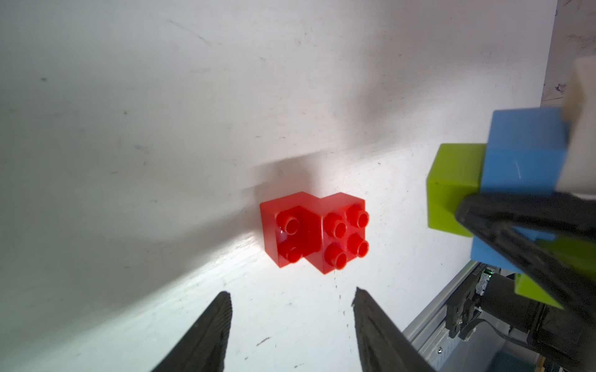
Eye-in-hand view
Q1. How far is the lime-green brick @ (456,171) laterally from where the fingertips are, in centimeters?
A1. From here, 7.7 centimeters to the right.

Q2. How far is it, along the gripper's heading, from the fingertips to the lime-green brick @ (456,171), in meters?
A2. 0.029 meters from the fingertips.

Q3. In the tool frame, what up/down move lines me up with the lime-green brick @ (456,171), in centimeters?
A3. Move 4.8 centimeters up.

